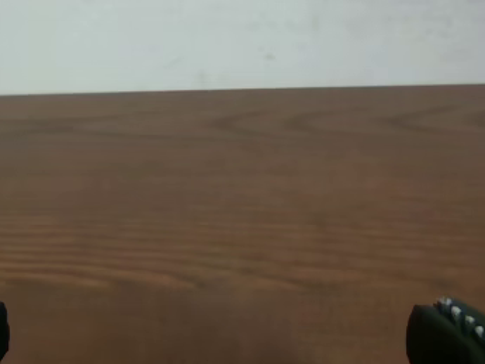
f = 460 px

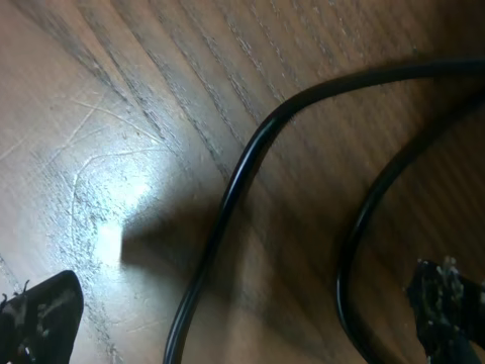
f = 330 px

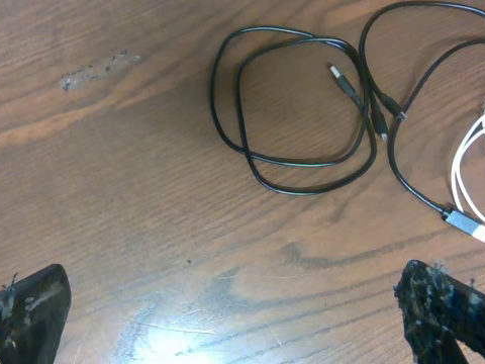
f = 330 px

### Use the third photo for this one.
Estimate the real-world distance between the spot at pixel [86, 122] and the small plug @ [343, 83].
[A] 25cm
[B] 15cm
[A]

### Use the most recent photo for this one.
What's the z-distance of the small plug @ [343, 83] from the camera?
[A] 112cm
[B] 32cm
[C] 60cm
[B]

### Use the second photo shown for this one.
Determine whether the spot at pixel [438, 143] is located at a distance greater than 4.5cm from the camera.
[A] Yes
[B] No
[A]

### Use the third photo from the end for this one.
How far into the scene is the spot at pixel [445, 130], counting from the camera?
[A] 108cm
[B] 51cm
[B]

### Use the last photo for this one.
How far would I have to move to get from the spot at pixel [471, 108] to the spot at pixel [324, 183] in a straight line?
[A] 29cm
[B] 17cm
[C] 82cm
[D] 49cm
[B]

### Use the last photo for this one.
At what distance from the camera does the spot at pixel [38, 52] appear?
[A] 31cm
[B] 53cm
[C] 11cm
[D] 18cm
[A]

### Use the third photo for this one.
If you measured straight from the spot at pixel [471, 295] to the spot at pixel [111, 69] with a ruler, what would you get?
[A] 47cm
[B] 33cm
[B]

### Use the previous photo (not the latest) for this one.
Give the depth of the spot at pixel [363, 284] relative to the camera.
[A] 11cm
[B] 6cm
[A]

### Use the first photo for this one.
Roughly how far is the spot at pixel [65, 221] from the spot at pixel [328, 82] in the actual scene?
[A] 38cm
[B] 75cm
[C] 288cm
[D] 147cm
[A]

